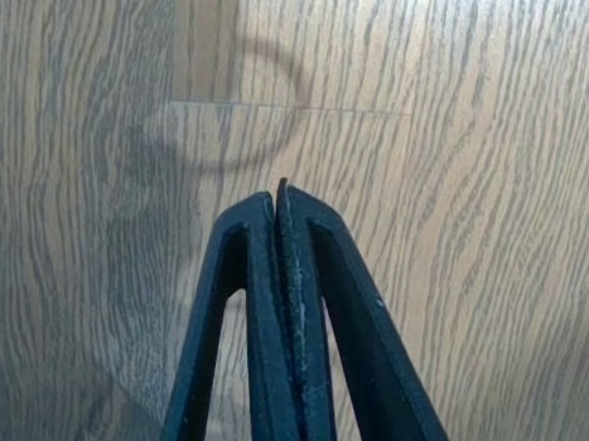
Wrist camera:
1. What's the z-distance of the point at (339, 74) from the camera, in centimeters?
42.8 centimeters
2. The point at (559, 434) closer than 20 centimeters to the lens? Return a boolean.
false
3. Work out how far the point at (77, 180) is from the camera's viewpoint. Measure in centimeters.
44.1 centimeters
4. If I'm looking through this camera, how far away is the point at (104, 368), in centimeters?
48.9 centimeters
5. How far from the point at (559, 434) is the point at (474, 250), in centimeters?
14.7 centimeters
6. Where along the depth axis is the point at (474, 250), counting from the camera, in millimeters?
472 millimeters
